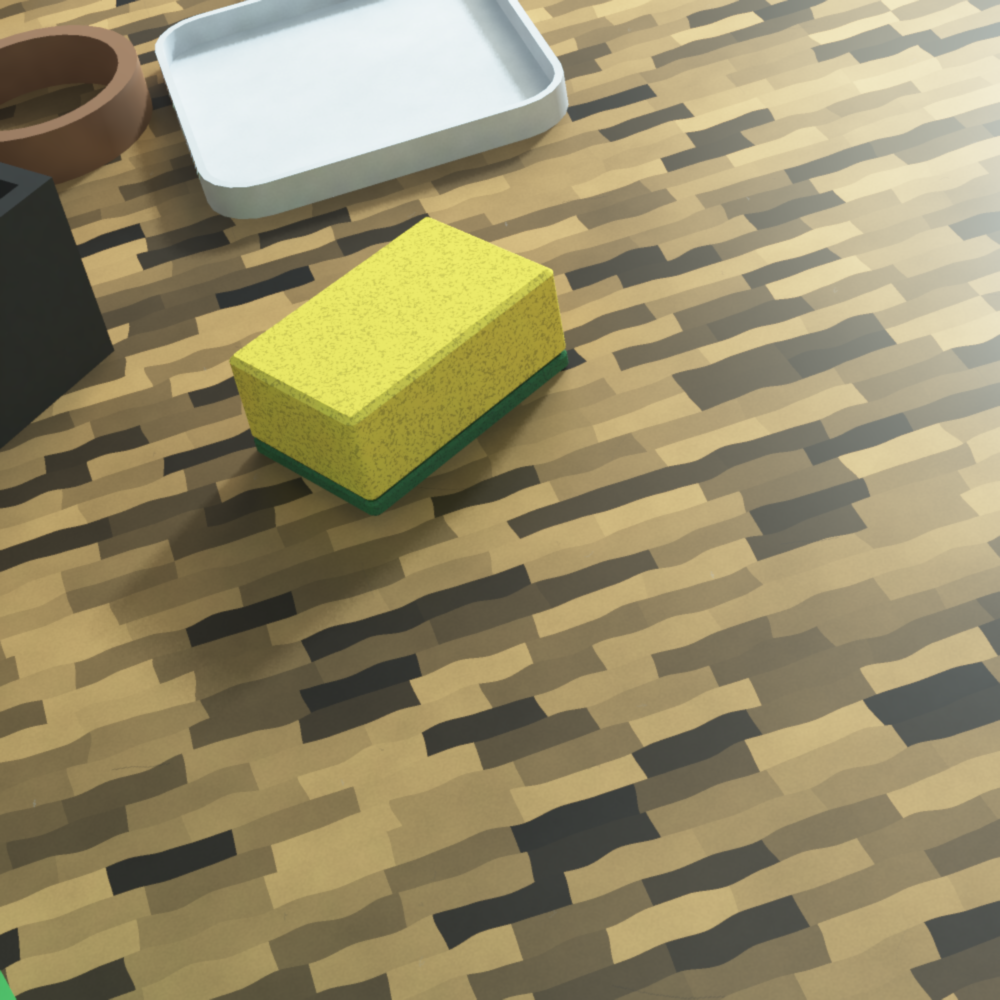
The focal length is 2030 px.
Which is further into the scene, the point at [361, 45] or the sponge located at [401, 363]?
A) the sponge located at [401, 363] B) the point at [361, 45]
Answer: B
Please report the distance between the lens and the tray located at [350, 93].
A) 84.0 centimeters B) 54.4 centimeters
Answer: A
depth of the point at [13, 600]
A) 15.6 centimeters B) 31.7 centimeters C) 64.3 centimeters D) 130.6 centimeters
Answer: C
